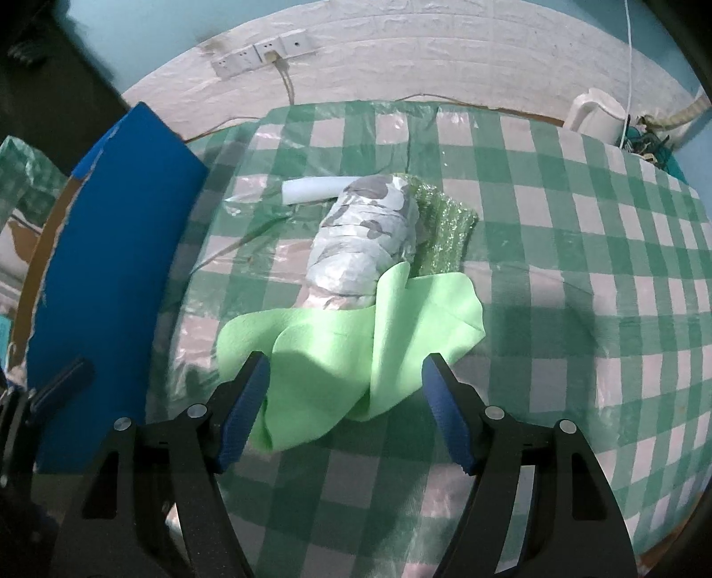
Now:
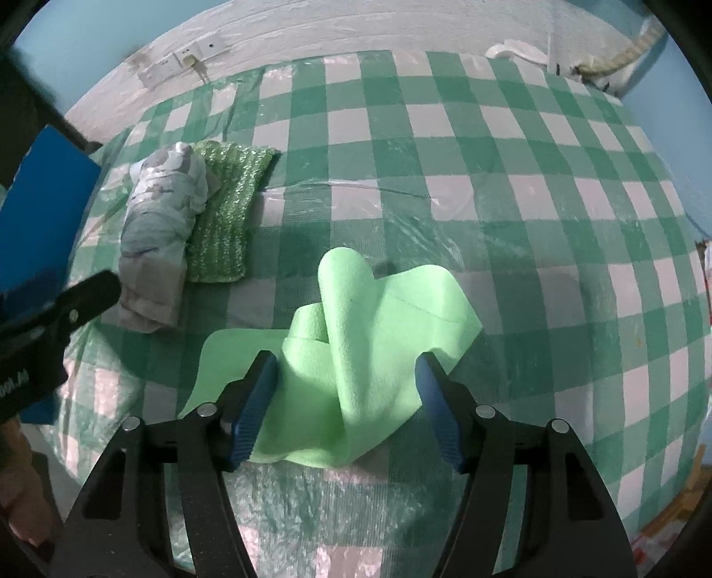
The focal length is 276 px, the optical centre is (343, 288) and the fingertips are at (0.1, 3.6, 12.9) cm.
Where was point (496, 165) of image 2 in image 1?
[628, 266]
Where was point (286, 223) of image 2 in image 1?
[495, 302]
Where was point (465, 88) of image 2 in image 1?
[608, 182]
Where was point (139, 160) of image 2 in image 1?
[294, 177]
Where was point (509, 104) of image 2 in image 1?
[635, 203]
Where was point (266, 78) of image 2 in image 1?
[441, 119]
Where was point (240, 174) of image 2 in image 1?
[446, 231]
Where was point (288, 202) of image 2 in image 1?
[494, 281]
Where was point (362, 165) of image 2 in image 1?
[549, 254]
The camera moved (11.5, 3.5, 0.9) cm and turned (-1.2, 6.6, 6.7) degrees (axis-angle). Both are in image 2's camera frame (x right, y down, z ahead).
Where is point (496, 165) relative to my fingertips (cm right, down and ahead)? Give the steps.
In image 1: (628, 266)
Lens distortion: too large to triangulate
Estimated depth ≈ 15.0 cm
Right of the camera ≈ 10.3 cm
Down from the camera ≈ -8.2 cm
Offset = (right, down, depth) - fingertips = (10.3, -8.2, 15.0) - (0.1, 3.6, 12.9) = (10.2, -11.8, 2.1) cm
If I closed now, would that point be between the fingertips? no
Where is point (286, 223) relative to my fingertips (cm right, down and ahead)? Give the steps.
In image 1: (495, 302)
Lens distortion: too large to triangulate
Estimated depth ≈ 16.1 cm
Right of the camera = (x - centre x) * depth / focal length = (286 - 343) * 16.1 / 276 = -3.3 cm
Down from the camera = (y - centre y) * depth / focal length = (223 - 288) * 16.1 / 276 = -3.8 cm
Offset = (right, down, depth) - fingertips = (-3.3, -3.8, 16.1) - (0.1, 3.6, 12.9) = (-3.4, -7.4, 3.2) cm
If I closed now, would that point be between the fingertips? no
